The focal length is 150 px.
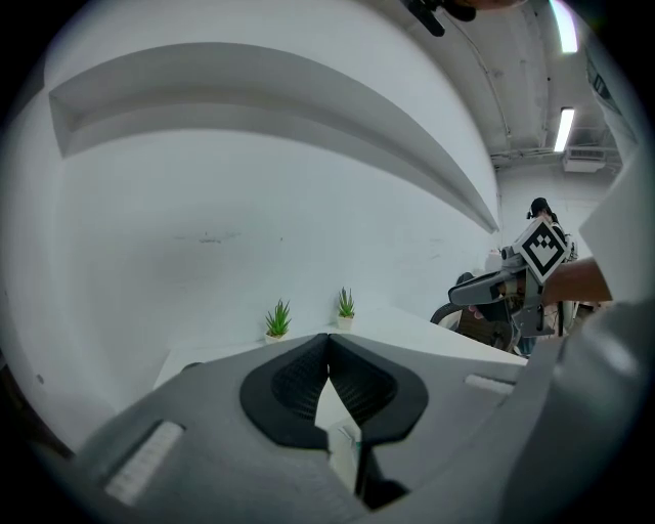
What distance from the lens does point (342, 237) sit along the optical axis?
49.3 cm

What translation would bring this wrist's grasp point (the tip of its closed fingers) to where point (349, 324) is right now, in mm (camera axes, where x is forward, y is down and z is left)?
(355, 154, -63)

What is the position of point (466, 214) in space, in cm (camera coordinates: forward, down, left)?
(116.1, -43.8, -133.9)

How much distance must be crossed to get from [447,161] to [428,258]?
0.552 m

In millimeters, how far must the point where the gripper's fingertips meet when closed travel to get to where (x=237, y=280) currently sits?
340

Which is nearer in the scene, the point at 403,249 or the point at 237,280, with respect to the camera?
the point at 237,280

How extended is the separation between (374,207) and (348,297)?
0.344 m

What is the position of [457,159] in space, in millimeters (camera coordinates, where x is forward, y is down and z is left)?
(624, -571, -740)

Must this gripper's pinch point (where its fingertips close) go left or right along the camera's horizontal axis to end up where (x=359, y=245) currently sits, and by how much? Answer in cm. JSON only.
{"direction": "right", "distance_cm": 10.6}

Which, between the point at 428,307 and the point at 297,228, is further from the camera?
the point at 428,307

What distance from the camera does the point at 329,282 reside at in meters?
0.485

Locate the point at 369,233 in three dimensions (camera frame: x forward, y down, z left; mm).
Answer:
(548, -95, -156)

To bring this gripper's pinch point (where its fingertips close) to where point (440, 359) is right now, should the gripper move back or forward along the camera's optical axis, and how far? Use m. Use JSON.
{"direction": "back", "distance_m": 0.055}

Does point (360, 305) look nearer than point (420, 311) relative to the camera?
Yes

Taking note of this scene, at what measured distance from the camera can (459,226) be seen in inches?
41.60

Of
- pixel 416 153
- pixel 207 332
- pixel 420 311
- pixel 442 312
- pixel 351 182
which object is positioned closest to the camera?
pixel 207 332

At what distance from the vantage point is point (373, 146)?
1.711 ft

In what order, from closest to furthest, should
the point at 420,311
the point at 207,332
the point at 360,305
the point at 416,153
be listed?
the point at 207,332 → the point at 360,305 → the point at 416,153 → the point at 420,311

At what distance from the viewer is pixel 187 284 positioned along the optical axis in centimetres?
29.7

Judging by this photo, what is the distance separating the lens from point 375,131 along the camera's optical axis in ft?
1.652

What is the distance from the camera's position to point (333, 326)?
0.488m

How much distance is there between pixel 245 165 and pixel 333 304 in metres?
0.484

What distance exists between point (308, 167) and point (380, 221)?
0.328 m

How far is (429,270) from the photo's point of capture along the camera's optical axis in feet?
2.683

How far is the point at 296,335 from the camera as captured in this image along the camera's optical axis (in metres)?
0.445

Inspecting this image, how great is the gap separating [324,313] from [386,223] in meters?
0.416

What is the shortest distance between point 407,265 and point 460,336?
386 millimetres
